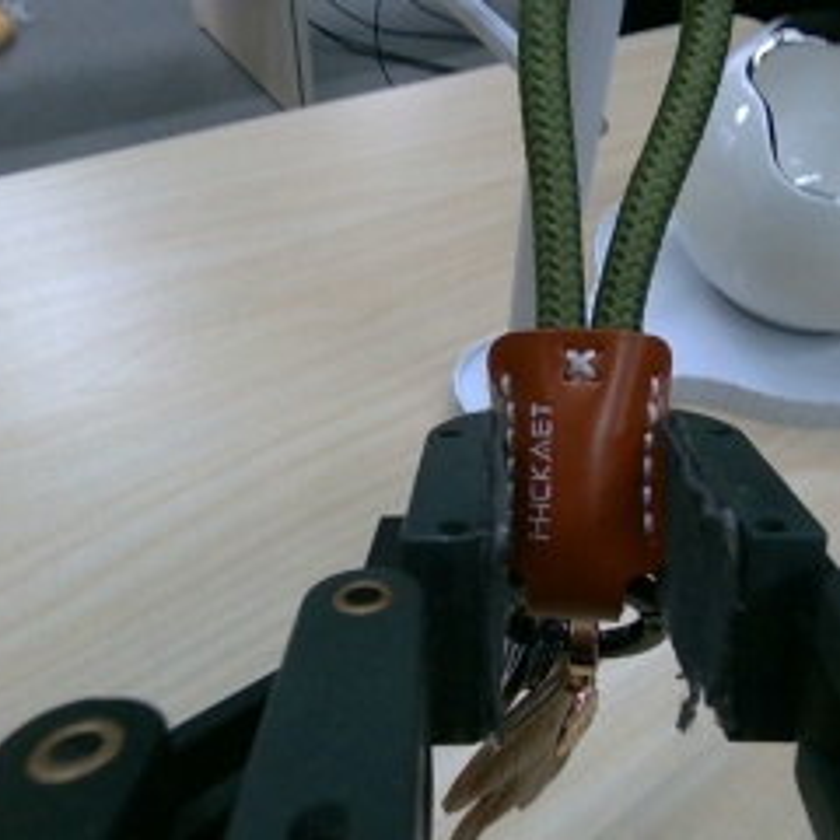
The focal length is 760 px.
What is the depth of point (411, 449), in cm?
28.9
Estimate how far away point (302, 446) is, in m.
0.29
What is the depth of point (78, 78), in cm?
171.5
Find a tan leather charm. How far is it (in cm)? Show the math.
Location: (582, 379)
Edges: (581, 330), (581, 617)
Size in pixels = 617 - 330 = 287 px
Real size ≈ 3.3 cm
Distance from the camera = focal length * real size / size in pixels = 760 * 3.3 / 287 = 8.7 cm
